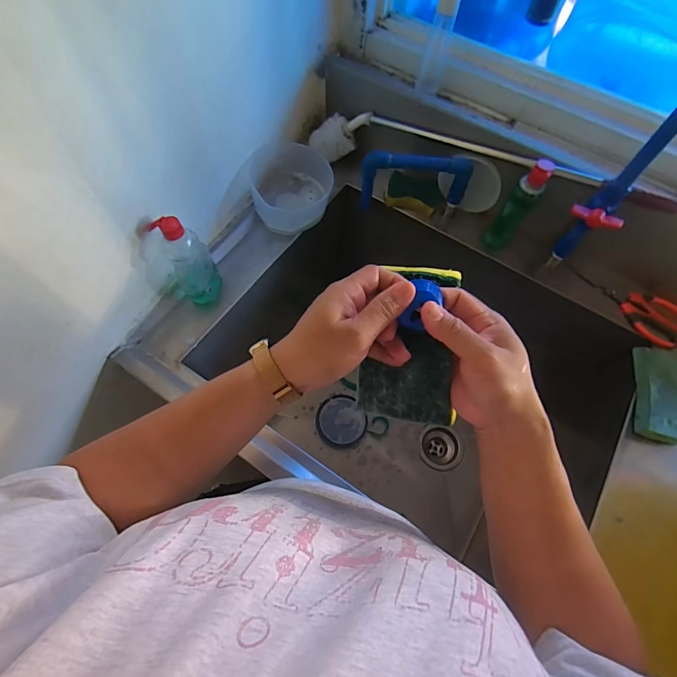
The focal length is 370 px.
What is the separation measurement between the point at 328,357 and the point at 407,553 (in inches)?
5.48

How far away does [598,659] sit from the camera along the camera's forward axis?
0.25 m

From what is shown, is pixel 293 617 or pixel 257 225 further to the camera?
pixel 257 225

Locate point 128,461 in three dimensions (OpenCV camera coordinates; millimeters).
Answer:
(-159, 93, 283)

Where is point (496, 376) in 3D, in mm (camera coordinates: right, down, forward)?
(115, 28, 271)

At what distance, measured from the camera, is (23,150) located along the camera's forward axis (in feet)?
1.10

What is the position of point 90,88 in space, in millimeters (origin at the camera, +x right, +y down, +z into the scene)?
(-239, -241, 360)

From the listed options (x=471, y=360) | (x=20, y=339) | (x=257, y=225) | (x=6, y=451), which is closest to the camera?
(x=471, y=360)

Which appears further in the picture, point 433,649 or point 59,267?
point 59,267

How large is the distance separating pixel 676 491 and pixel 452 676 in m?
0.57

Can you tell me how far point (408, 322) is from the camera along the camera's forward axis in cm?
30.7

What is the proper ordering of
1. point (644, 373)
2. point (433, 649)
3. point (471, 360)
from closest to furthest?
point (433, 649) → point (471, 360) → point (644, 373)

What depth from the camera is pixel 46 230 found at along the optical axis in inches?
15.07

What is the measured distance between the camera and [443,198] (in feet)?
2.29

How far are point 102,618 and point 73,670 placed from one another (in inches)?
0.69

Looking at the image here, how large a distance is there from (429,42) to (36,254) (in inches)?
24.77

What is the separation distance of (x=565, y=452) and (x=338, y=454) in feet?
1.56

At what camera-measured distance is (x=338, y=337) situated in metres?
0.27

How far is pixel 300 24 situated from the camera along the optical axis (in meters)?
0.58

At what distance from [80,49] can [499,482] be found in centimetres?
52.5

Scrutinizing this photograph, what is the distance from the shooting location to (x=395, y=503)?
0.84 metres

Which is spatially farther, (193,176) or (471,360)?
(193,176)

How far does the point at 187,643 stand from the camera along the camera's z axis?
0.16 meters
